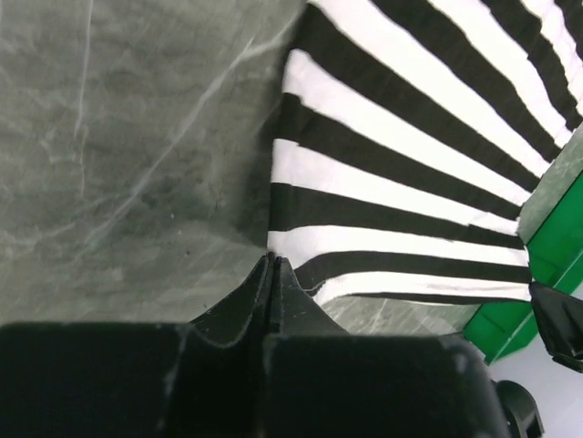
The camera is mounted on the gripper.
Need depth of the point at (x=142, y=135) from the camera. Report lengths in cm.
14.3 cm, roughly.
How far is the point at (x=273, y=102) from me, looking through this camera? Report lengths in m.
Looks like 0.169 m.
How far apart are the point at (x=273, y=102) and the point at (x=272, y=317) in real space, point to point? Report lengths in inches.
About 4.5 in.
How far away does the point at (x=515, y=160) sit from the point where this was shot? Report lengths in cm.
Around 34.3 cm.
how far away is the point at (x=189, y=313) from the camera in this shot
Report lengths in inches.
8.3 in.
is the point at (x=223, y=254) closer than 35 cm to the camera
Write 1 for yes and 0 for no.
1
